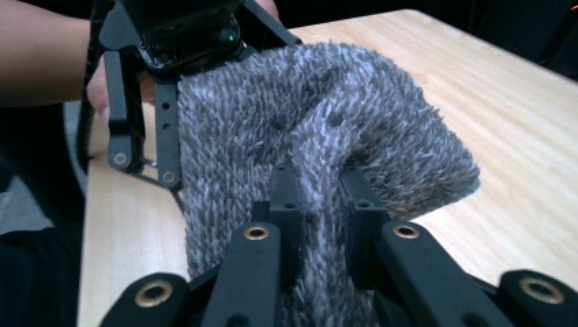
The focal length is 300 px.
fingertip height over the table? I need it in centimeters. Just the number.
12.3
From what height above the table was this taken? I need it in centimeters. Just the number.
20.9
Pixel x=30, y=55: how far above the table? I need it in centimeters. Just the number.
10.6
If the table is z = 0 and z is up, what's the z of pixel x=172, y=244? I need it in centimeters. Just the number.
0.0
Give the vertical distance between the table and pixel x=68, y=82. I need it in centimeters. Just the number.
8.4
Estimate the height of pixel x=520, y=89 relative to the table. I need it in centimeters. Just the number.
0.0
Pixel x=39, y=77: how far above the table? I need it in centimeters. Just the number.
8.9
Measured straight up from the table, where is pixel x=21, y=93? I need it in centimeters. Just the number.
7.6
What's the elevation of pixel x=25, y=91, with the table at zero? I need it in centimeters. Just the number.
7.8
